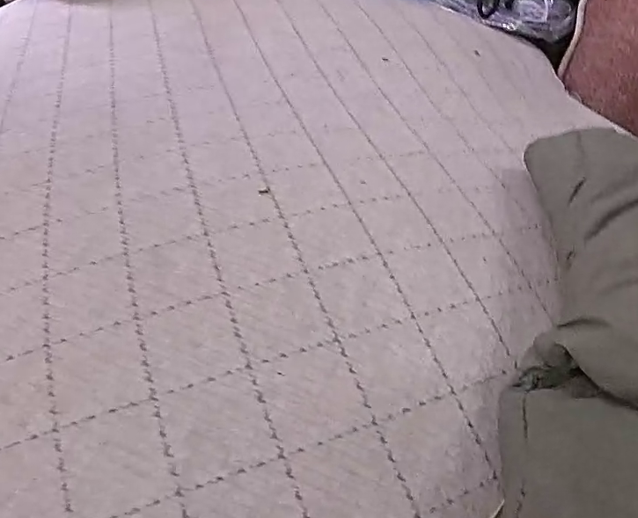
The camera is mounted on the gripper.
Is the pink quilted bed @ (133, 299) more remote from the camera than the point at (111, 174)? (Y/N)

N

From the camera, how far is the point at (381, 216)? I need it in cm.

25.6 cm

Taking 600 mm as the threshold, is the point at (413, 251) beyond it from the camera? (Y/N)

N

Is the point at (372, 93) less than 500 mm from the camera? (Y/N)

Y

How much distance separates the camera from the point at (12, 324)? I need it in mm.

181 mm

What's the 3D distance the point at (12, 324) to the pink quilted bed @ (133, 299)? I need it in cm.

4.9 cm

